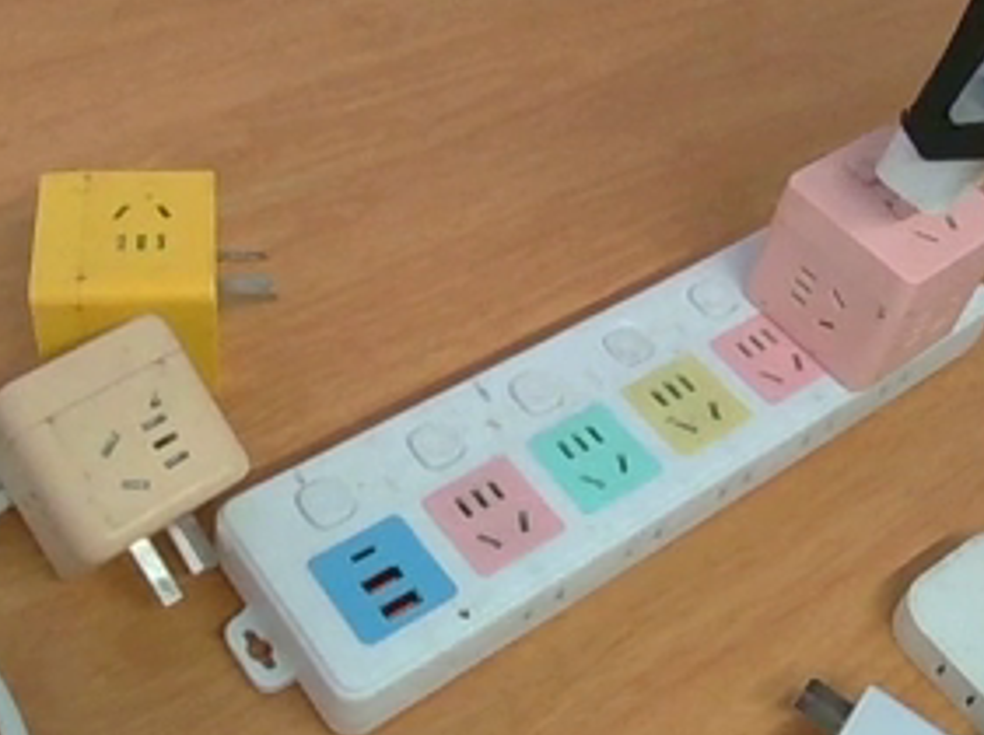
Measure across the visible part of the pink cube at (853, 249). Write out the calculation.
True span ≈ 7.6 cm
Edges: (780, 201), (956, 316)
Span in the image = √((956 − 780)² + (316 − 201)²) = 210 px
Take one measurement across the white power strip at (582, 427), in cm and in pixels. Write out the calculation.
True span ≈ 8.1 cm
Edges: (532, 347), (657, 546)
Span in the image = √((657 − 532)² + (546 − 347)²) = 235 px
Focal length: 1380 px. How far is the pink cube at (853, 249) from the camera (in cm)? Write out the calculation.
Distance = focal length × true span ÷ span in the image = 1380 × 7.6 ÷ 210 = 49.9 cm
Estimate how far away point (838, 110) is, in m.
0.64
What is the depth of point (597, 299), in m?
0.54
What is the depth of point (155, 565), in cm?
41.8
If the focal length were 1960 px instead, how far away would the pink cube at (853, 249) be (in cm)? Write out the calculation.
Distance = focal length × true span ÷ span in the image = 1960 × 7.6 ÷ 210 = 70.9 cm
